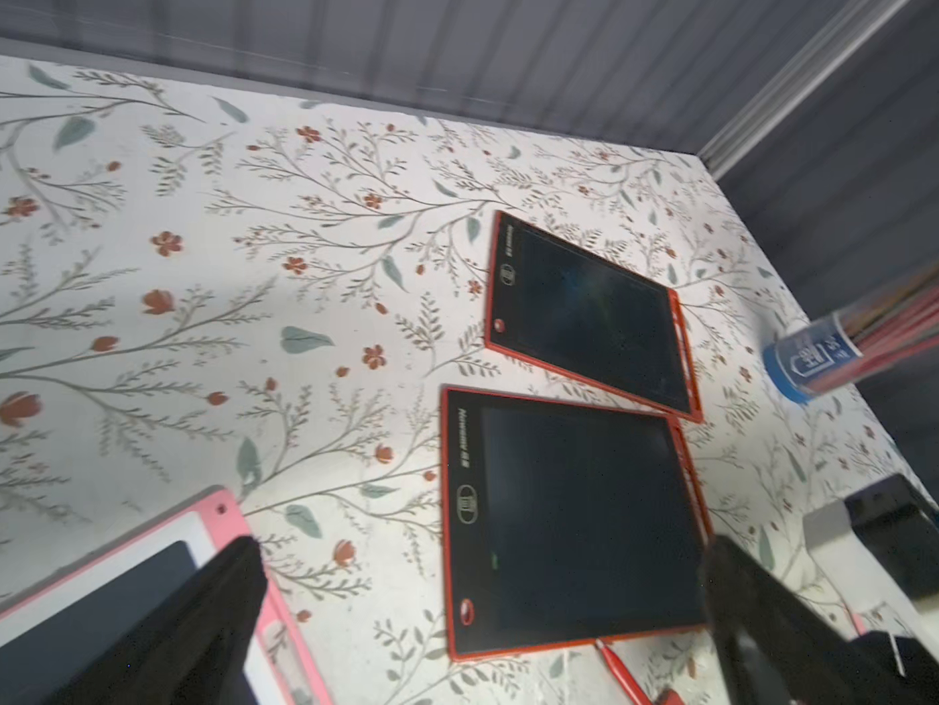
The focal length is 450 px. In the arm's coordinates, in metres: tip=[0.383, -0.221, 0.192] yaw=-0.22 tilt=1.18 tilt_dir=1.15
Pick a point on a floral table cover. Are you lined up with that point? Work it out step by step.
Floral table cover: pixel (160, 284)
Going straight down, the gripper lands at: (330, 626)
Gap right in the picture ≈ -0.129 m
Gap up in the picture ≈ 0.152 m
Picture right, in the arm's axes = (cos(yaw), sin(yaw)) = (cos(-0.22), sin(-0.22)) = (0.976, -0.218)
Picture up, in the arm's axes = (-sin(yaw), cos(yaw)) = (0.218, 0.976)
Move = gap right × picture right + gap up × picture up = -0.129 × (0.976, -0.218) + 0.152 × (0.218, 0.976) = (-0.093, 0.176) m
Target = tip + move = (0.383, -0.221) + (-0.093, 0.176) = (0.290, -0.045) m
Distance to move = √((-0.093)² + 0.176²) = 0.199 m
Lined up (within 0.02 m)? 0.199 ≥ 0.02, so no
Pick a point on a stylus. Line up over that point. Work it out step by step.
Stylus: pixel (620, 673)
Going straight down, the gripper lands at: (330, 626)
Gap right in the picture ≈ 0.171 m
Gap up in the picture ≈ -0.017 m
Picture right, in the arm's axes = (cos(yaw), sin(yaw)) = (cos(-0.22), sin(-0.22)) = (0.976, -0.218)
Picture up, in the arm's axes = (-sin(yaw), cos(yaw)) = (0.218, 0.976)
Move = gap right × picture right + gap up × picture up = 0.171 × (0.976, -0.218) + (-0.017) × (0.218, 0.976) = (0.163, -0.054) m
Target = tip + move = (0.383, -0.221) + (0.163, -0.054) = (0.546, -0.275) m
Distance to move = √(0.163² + (-0.054)²) = 0.172 m
Already lined up (within 0.02 m)? 0.172 ≥ 0.02, so no
